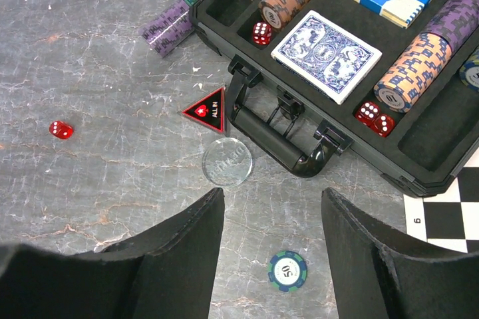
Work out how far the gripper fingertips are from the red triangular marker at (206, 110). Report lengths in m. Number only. 0.23
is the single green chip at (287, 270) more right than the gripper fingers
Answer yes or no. yes
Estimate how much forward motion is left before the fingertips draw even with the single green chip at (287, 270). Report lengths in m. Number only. 0.02
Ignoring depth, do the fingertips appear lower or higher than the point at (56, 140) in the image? lower
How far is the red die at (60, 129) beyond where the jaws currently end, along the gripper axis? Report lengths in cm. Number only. 17
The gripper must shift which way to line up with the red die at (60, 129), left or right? left
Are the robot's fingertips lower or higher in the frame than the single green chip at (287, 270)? higher
